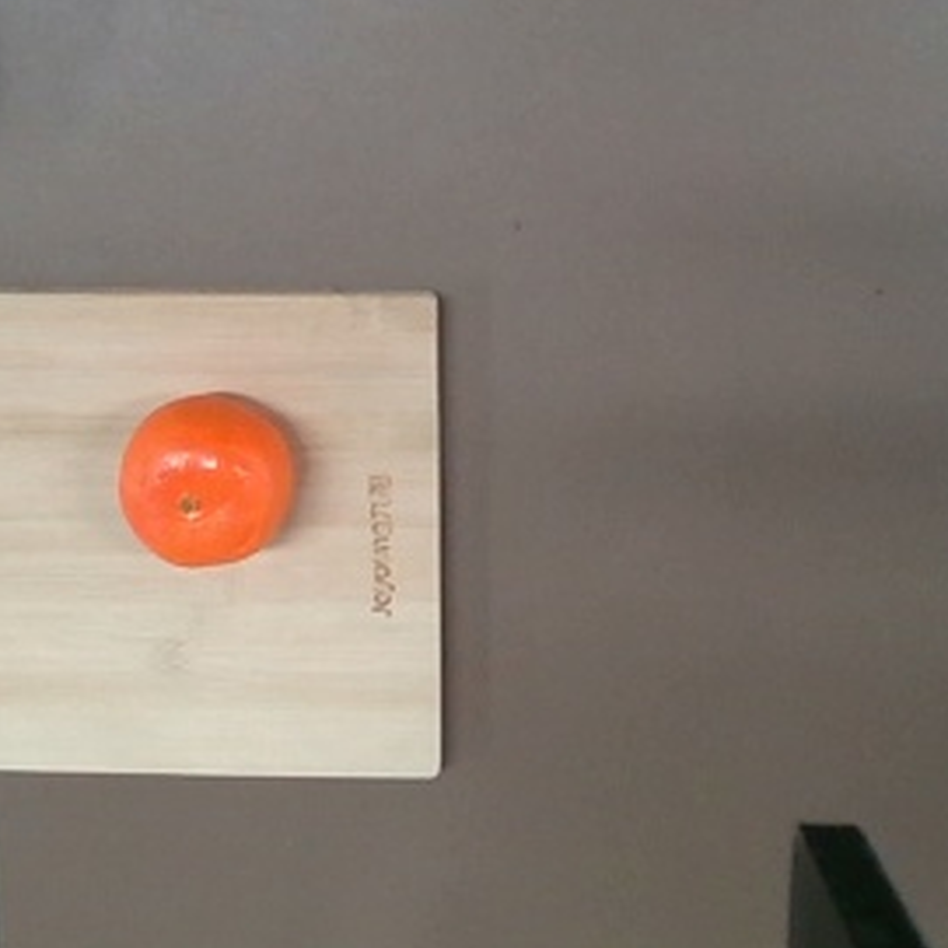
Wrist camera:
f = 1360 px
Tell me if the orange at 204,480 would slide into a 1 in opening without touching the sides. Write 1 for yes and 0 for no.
0
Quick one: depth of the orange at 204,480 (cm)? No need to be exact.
about 57 cm
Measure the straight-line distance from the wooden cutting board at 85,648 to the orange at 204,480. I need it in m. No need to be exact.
about 0.14 m
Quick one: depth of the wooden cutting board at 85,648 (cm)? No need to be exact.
about 65 cm
